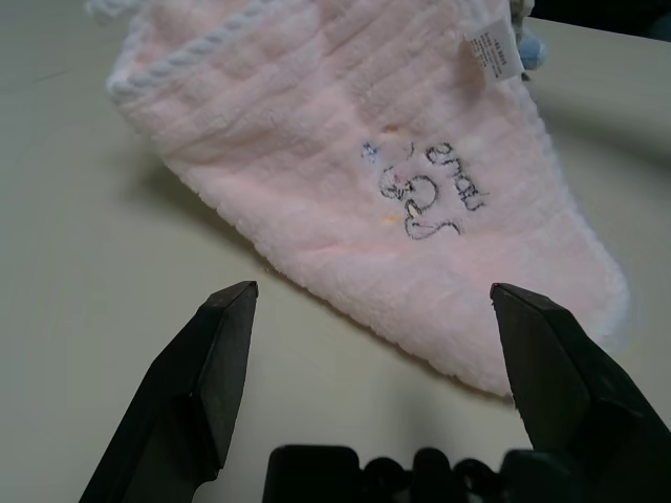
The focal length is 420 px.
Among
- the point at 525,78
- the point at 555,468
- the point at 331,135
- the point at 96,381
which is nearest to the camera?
the point at 555,468

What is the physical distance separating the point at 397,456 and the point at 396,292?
2.73 inches

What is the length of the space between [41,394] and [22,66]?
37.3cm

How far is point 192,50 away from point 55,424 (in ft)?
0.575

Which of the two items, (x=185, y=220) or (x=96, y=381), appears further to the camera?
(x=185, y=220)

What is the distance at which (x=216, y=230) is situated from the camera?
9.61 inches

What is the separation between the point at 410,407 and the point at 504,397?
43 millimetres

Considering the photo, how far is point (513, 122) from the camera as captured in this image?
0.765 ft

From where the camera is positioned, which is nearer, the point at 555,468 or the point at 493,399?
the point at 555,468

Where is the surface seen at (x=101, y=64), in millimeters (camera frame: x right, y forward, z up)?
(-232, 408, 191)

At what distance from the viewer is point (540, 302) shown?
10.1cm

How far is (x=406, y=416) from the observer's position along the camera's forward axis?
173mm

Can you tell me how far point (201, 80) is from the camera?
0.205 meters

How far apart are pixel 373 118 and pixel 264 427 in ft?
0.554

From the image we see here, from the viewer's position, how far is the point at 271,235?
215mm

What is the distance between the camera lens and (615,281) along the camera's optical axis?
0.742 ft

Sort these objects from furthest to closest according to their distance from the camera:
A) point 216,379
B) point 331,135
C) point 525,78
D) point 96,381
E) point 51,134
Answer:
point 525,78 → point 51,134 → point 331,135 → point 96,381 → point 216,379

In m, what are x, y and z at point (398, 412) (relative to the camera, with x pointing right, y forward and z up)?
(0.027, 0.174, -0.066)

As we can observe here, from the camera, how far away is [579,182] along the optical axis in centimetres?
31.5

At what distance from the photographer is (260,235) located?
0.711ft

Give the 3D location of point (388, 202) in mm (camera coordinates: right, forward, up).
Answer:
(30, 232, 30)

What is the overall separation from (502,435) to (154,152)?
281 millimetres

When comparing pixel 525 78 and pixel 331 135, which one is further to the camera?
pixel 525 78
